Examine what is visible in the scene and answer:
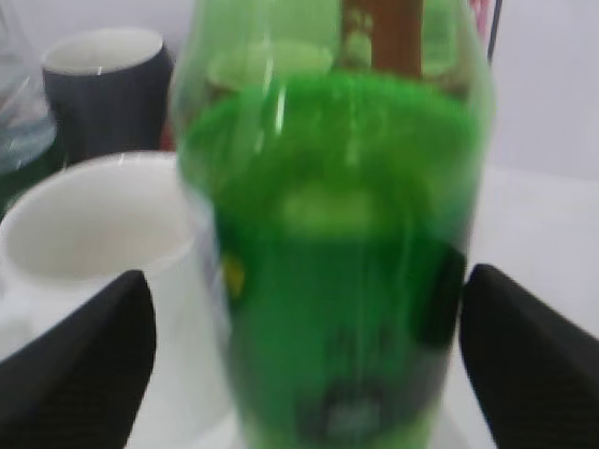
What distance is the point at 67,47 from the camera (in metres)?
0.349

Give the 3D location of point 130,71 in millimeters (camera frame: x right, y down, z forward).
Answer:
(-98, -89, 307)

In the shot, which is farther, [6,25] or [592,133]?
[6,25]

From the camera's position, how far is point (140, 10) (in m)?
0.406

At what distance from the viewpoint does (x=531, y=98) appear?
335 millimetres

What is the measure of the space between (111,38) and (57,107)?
79 mm

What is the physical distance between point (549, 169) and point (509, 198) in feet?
0.125

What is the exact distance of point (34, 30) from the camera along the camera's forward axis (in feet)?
1.503

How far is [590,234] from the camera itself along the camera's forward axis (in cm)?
32.8

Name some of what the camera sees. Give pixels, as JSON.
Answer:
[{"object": "bottle", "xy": [335, 210]}]

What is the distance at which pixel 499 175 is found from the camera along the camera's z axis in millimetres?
377

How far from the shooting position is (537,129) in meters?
0.348

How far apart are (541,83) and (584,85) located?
2.5 cm

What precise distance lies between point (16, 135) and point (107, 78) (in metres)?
0.063

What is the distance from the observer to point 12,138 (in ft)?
0.852

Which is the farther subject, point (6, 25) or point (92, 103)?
point (6, 25)

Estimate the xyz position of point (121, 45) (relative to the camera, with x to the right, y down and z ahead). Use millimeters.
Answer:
(-122, -123, 362)
